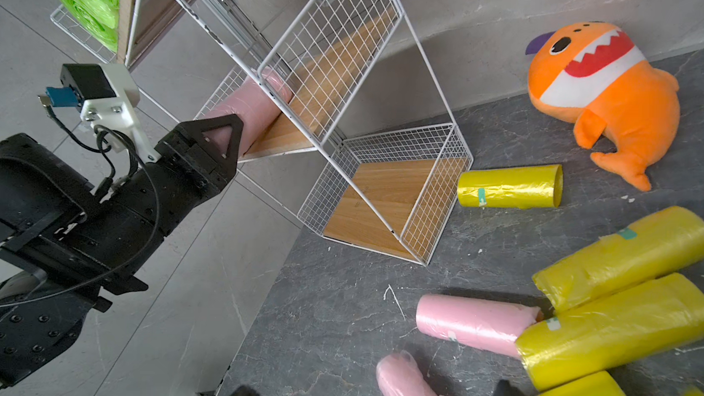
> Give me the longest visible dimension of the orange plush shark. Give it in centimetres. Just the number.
20.9
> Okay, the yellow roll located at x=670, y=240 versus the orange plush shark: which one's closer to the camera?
yellow roll
